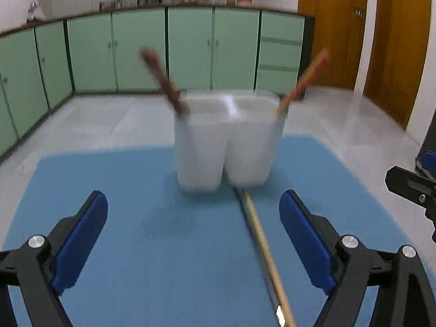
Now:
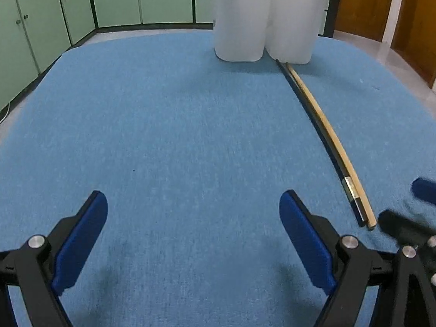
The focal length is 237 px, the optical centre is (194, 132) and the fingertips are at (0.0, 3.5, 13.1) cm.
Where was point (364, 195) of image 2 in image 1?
[291, 318]
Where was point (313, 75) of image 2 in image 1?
[268, 198]
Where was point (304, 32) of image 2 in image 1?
[260, 162]
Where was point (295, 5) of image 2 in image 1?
[251, 143]
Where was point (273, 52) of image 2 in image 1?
[231, 179]
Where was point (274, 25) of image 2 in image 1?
[231, 160]
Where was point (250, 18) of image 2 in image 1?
[207, 159]
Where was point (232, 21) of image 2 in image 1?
[191, 161]
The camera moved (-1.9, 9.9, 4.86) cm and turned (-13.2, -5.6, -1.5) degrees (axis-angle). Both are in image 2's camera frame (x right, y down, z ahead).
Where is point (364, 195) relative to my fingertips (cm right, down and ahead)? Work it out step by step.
In image 1: (291, 318)
Lens distortion: too large to triangulate
Depth: about 13.8 cm
Right of the camera: about 12.6 cm
Down from the camera: about 4.6 cm
From the fingertips = (right, down, depth) - fingertips = (12.6, 4.6, 13.8) - (0.0, 3.5, 13.1) = (12.6, 1.1, 0.7) cm
Between the fingers? no
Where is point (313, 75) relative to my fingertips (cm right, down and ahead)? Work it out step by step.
In image 1: (268, 198)
Lens distortion: too large to triangulate
Depth: about 26.8 cm
Right of the camera: about 15.0 cm
Down from the camera: about -7.2 cm
From the fingertips = (right, down, depth) - fingertips = (15.0, -7.2, 26.8) - (0.0, 3.5, 13.1) = (15.0, -10.7, 13.7) cm
Between the fingers? no
